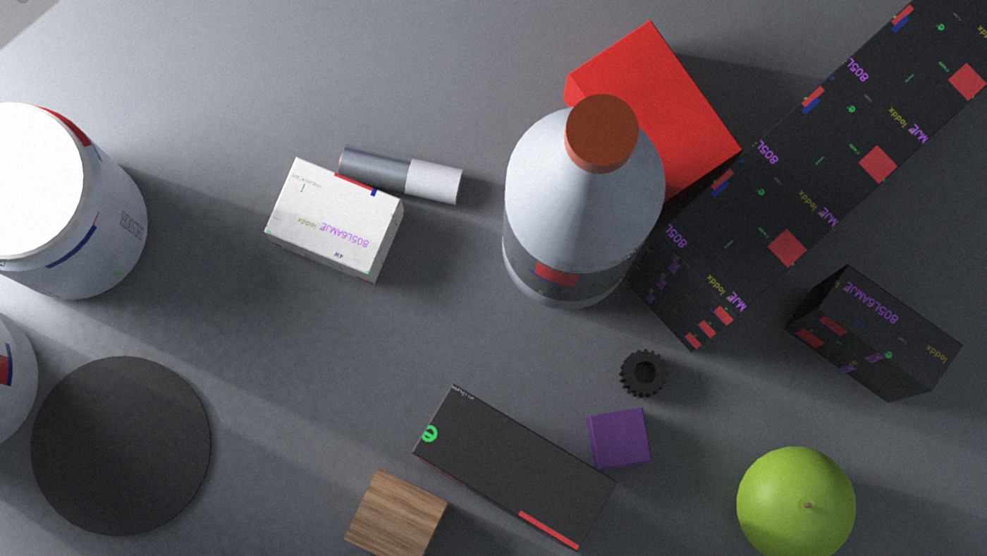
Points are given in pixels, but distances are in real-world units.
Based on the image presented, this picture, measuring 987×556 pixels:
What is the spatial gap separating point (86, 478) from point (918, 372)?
1.529 ft

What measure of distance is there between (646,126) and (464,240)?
129 mm

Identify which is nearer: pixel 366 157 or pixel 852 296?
pixel 852 296

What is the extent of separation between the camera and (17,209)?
0.843 m

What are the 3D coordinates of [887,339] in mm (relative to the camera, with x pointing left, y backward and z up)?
(-206, -881, -32)

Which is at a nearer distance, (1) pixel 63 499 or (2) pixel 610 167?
(2) pixel 610 167

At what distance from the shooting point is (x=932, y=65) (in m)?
0.819

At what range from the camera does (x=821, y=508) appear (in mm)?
907

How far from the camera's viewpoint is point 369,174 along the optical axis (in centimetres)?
97.2

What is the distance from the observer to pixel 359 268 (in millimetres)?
939

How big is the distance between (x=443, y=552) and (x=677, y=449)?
147 mm

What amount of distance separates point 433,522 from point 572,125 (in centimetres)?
31.1

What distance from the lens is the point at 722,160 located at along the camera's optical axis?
3.069 ft

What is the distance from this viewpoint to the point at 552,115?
802mm

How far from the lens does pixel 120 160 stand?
992 millimetres

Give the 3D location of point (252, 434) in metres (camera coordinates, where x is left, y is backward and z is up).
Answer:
(0.139, -0.970, -0.090)

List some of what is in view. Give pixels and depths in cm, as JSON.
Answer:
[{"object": "box", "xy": [661, 109], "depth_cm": 93.9}]
